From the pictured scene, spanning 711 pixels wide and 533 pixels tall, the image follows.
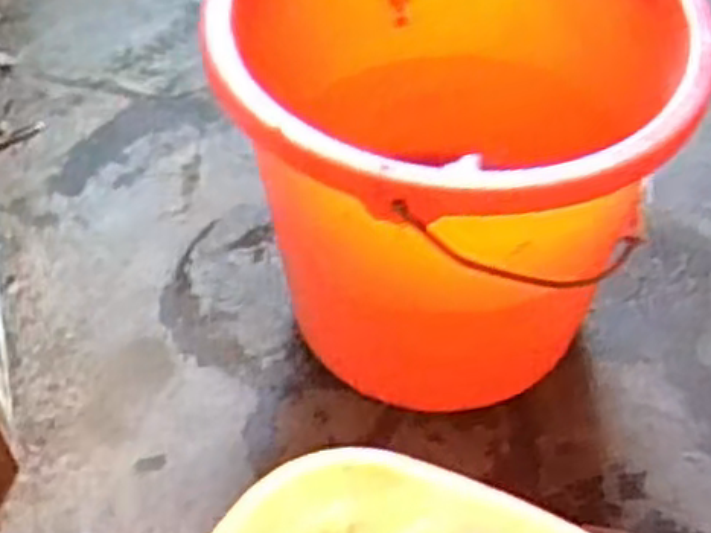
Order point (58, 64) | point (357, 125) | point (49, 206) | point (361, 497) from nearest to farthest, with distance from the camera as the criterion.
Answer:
point (361, 497), point (357, 125), point (49, 206), point (58, 64)

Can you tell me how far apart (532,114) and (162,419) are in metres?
0.393

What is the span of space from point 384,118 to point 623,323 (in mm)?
273

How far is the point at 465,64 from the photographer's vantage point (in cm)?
85.9

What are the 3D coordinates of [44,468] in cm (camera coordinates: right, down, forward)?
(-24.3, 15.8, 81.5)

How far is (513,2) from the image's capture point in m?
0.824

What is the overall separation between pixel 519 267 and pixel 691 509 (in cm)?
27.8

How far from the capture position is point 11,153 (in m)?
1.036

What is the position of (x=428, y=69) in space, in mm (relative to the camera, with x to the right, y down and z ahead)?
(61, -165, 868)

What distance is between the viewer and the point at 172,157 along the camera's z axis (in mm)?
1044

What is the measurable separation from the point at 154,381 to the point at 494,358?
28.3cm

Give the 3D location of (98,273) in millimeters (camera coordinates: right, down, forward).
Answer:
(-233, 6, 947)

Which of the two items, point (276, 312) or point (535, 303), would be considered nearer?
point (535, 303)

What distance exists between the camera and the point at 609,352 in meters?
0.867

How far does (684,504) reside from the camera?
2.599ft

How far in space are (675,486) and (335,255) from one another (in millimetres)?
324

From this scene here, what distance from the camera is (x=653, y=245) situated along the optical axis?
0.957 m

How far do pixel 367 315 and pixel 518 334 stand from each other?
0.120m

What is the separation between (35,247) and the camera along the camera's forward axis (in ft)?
3.158

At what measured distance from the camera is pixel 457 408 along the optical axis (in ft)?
2.659

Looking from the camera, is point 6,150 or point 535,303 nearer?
point 535,303

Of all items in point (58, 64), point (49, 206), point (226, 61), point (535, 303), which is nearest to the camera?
point (226, 61)

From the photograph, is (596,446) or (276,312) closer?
(596,446)
